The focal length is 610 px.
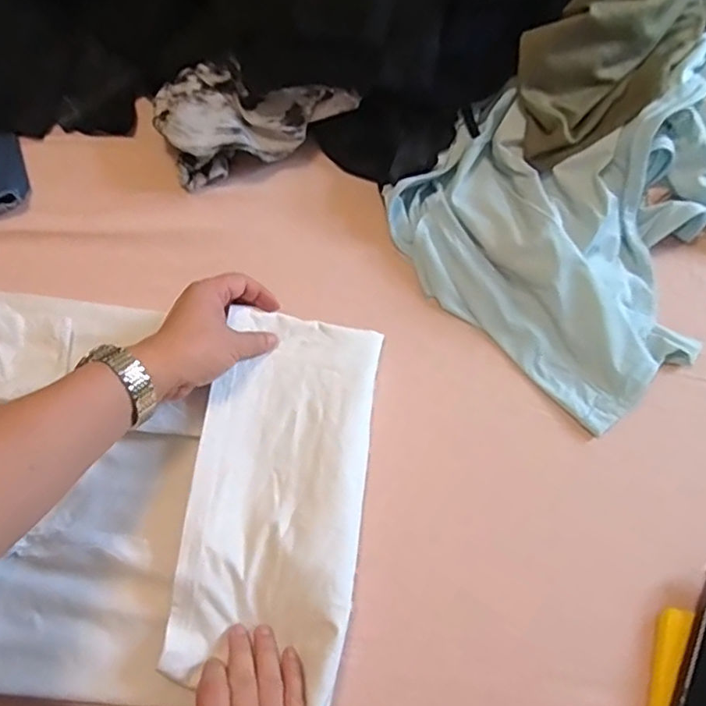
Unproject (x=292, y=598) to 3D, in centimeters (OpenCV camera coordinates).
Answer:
(-5.0, 20.0, 47.7)

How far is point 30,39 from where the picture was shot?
0.60m

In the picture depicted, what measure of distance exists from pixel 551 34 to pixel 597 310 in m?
0.24

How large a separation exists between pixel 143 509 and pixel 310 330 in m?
0.22

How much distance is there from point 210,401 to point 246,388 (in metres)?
0.04

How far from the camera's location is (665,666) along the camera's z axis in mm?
489

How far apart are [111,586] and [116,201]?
38.1cm

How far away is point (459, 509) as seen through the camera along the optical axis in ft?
1.88

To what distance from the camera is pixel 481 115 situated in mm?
640

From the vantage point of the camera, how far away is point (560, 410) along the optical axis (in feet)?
1.91

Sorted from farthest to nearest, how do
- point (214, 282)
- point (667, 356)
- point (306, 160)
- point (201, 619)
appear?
point (306, 160) → point (667, 356) → point (214, 282) → point (201, 619)

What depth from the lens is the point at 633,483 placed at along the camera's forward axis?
22.02 inches

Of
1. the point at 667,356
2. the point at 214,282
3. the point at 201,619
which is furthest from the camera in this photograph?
the point at 667,356

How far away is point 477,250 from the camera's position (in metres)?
0.60

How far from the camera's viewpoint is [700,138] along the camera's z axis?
1.918 ft

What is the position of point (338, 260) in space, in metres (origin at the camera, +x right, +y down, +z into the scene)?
(-0.017, -0.091, 0.630)

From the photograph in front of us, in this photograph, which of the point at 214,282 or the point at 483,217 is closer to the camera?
the point at 214,282

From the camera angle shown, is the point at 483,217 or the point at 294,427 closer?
the point at 294,427

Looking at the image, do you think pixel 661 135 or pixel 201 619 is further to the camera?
pixel 661 135

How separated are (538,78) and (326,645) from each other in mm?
524

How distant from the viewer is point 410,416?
1.957ft

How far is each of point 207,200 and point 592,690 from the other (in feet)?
1.86

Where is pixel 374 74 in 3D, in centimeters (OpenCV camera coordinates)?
(1.5, -24.5, 57.2)
